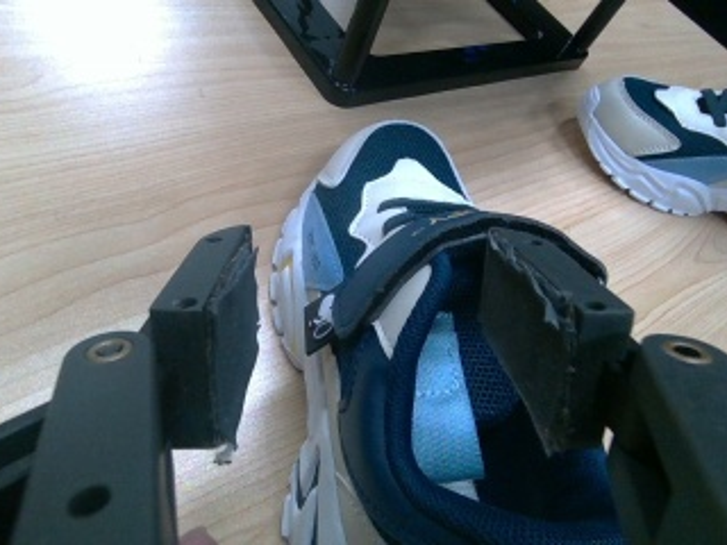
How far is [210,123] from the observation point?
25.6cm

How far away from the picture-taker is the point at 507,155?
0.330 meters

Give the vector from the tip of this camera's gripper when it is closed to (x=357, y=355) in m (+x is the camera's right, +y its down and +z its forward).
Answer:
(-0.006, 0.019, 0.012)

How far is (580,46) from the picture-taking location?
0.424 metres

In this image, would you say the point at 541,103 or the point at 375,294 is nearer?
the point at 375,294

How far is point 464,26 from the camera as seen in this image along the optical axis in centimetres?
40.8

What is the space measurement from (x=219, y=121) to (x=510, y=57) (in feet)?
0.781

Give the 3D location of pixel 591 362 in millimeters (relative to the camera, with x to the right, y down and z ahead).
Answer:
(36, 14, 79)

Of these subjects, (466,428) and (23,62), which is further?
(23,62)

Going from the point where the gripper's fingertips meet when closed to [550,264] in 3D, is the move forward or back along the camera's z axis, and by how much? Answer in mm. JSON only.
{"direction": "back", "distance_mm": 18}

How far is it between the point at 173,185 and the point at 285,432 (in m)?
0.126

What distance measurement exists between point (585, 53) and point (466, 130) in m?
0.180

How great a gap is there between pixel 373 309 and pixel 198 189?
14.4cm

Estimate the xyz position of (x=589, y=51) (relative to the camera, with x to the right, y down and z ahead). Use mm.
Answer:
(208, -205, 463)

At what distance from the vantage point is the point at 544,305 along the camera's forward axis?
0.086 meters

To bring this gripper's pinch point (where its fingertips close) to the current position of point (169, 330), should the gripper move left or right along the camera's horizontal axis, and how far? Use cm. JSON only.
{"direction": "left", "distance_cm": 3.4}

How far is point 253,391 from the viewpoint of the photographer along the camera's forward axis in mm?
190

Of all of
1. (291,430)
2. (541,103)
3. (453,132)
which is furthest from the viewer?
(541,103)

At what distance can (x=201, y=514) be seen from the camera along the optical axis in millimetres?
162

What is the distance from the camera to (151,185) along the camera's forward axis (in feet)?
0.734

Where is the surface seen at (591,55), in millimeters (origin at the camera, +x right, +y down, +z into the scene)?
(208, -198, 458)

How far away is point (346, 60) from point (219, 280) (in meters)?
0.234

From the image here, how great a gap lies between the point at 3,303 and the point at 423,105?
26.1 centimetres

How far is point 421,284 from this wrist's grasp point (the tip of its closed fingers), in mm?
16

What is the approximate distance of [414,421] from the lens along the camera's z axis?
14.9cm

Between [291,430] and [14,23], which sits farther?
[14,23]

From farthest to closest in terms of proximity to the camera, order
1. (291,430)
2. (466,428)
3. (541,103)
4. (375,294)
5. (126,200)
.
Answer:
(541,103)
(126,200)
(291,430)
(466,428)
(375,294)
